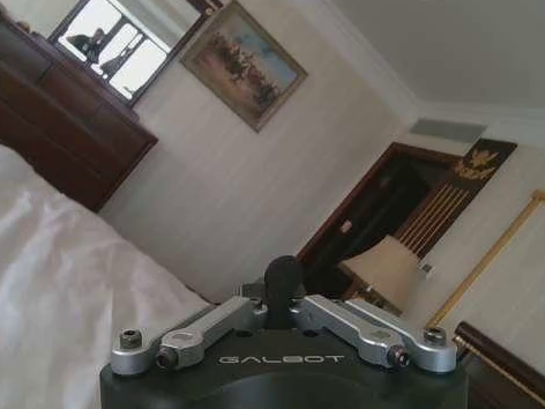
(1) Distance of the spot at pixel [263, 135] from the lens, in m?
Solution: About 3.53 m.
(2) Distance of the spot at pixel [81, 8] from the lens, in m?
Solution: About 2.85 m.
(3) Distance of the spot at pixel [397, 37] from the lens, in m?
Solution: About 3.20 m.
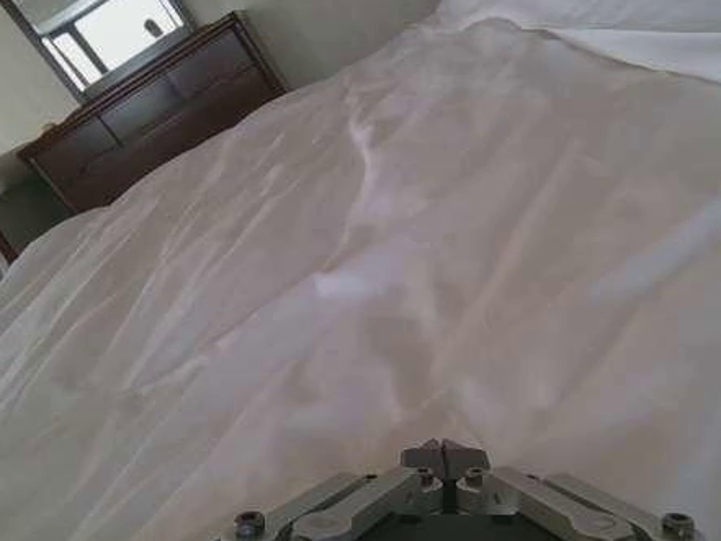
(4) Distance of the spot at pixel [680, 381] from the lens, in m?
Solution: About 0.22 m.
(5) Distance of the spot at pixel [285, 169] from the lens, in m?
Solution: About 0.84 m.
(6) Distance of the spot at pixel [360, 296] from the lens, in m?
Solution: About 0.40 m.
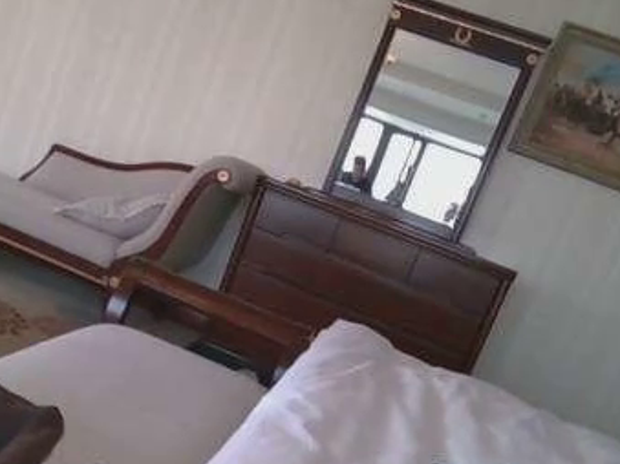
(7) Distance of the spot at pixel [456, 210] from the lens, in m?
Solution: About 3.52 m.
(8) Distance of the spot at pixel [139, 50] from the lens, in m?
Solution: About 3.69 m.
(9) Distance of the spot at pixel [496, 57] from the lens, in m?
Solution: About 3.49 m.
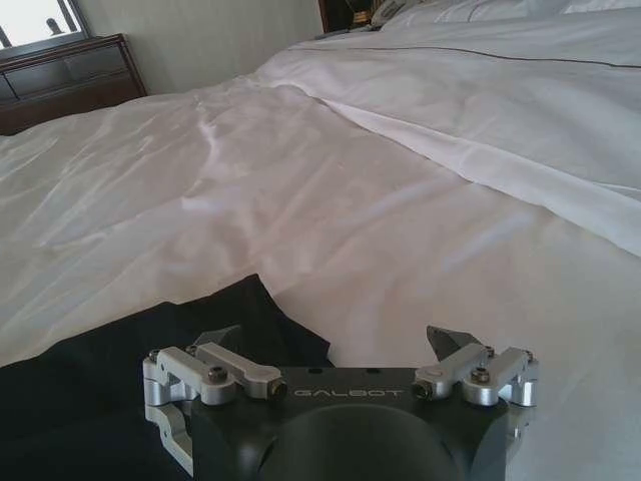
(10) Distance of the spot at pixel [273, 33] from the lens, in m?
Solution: About 3.26 m.
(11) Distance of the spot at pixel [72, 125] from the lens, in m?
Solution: About 1.20 m.
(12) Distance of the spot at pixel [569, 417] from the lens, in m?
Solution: About 0.19 m.
